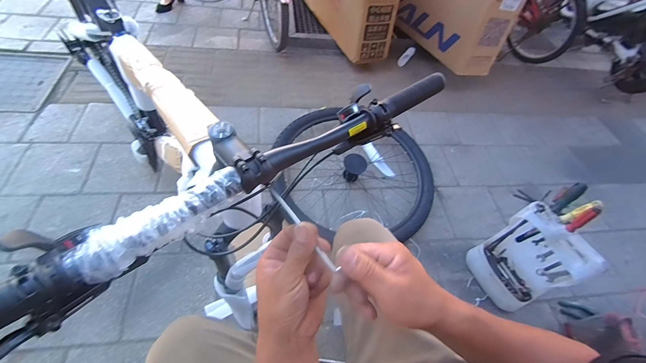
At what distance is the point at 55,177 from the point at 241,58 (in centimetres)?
96.2

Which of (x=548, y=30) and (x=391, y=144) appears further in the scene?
(x=548, y=30)

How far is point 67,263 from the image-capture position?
25.0cm

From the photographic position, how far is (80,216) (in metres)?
0.95

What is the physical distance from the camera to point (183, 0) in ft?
6.11

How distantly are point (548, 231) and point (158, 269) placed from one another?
3.817 ft

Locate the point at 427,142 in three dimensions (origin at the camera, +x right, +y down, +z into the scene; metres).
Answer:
(0.507, -0.188, 1.424)

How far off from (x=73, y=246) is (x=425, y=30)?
1.95m

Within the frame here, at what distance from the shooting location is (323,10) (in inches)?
68.23

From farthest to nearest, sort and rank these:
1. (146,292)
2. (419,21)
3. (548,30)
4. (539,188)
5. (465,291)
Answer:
(548,30) > (419,21) > (539,188) > (465,291) > (146,292)

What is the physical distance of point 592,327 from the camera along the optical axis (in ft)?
3.46

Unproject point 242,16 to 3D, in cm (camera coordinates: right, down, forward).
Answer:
(-50.1, -102.2, 182.5)

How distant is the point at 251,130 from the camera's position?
1266 millimetres

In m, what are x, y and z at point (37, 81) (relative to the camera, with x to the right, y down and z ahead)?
(-1.290, -0.453, 1.331)

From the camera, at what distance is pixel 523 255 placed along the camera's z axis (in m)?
1.06

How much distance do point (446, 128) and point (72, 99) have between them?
1723 millimetres

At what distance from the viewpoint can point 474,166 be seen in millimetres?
1370

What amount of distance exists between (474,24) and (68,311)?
1.71 metres

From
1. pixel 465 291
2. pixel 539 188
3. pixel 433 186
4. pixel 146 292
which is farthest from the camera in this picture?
pixel 539 188

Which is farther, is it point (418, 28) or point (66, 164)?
point (418, 28)

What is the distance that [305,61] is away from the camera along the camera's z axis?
1666 millimetres

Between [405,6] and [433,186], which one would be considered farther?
[405,6]

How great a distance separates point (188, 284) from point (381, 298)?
2.531 ft
